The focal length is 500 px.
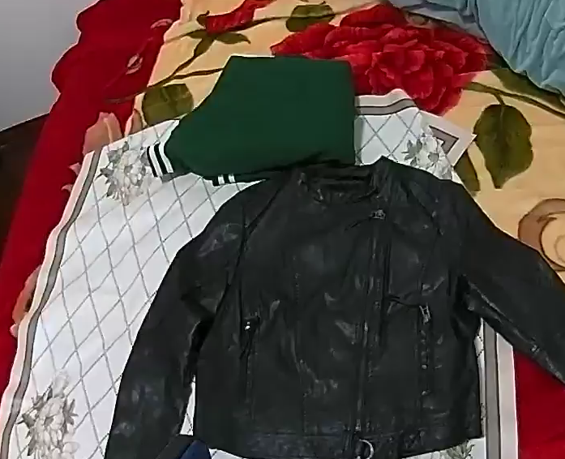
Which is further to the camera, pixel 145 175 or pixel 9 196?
pixel 9 196

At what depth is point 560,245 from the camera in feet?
2.29

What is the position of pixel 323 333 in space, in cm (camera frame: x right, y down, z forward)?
(5.5, 14.3, 68.6)

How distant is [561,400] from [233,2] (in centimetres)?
120.4

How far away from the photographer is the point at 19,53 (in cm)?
166.8

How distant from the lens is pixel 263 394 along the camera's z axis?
65.6cm

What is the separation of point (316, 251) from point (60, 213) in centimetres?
55.5

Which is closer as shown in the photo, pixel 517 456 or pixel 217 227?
pixel 517 456

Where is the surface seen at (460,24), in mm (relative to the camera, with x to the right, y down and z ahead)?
(352, -449, 973)

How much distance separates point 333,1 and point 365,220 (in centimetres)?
69.0

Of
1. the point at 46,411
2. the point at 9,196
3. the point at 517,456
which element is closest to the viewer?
the point at 517,456

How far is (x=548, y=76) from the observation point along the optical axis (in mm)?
834

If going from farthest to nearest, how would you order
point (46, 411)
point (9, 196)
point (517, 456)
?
point (9, 196)
point (46, 411)
point (517, 456)

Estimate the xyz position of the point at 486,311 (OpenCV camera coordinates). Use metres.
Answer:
(0.278, 0.111, 0.646)

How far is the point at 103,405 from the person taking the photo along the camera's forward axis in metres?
0.72

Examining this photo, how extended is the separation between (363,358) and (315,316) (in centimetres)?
9.3

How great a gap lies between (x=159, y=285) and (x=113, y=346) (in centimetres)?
12.4

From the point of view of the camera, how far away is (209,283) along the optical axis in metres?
0.77

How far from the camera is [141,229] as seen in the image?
35.03 inches

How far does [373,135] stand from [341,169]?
0.10 metres

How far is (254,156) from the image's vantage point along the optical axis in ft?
2.82

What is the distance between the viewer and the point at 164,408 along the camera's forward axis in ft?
2.23
